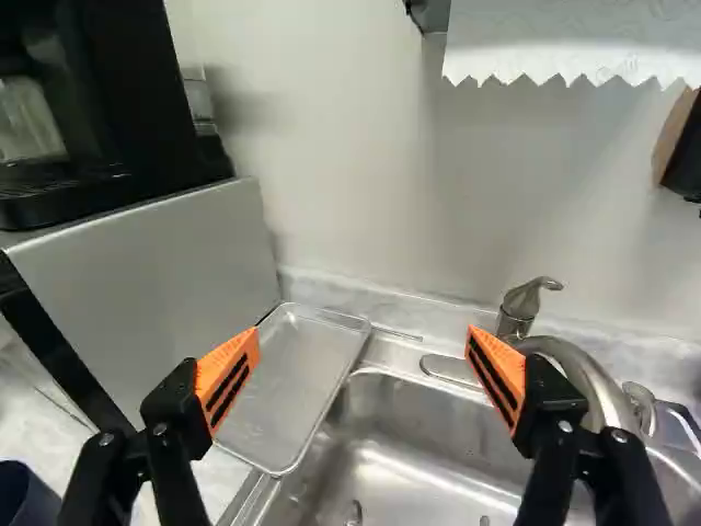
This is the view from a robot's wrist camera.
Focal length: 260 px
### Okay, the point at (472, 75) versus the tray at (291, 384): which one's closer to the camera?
the point at (472, 75)

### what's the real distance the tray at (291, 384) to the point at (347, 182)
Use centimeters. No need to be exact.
39 cm

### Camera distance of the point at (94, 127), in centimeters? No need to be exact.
30 cm

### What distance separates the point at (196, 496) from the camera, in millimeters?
82 mm

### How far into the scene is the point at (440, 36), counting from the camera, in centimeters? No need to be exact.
35 cm

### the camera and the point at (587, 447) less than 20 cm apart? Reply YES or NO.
YES

